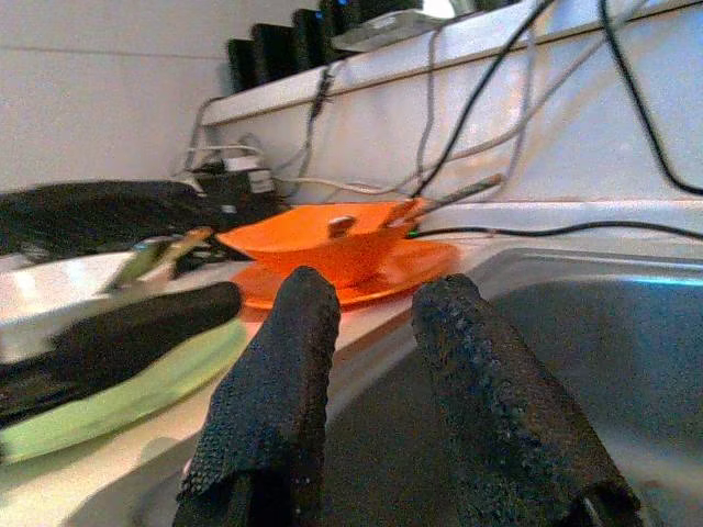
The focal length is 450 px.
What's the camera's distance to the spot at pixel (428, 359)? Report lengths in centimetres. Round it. Around 9 centimetres
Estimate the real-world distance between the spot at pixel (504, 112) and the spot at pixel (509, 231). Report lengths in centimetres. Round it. Around 13 centimetres
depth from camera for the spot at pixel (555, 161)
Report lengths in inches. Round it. Around 18 inches
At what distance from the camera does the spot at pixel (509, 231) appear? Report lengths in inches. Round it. Around 19 inches
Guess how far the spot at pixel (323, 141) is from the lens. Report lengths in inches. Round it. Around 27 inches
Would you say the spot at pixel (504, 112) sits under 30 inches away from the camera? Yep
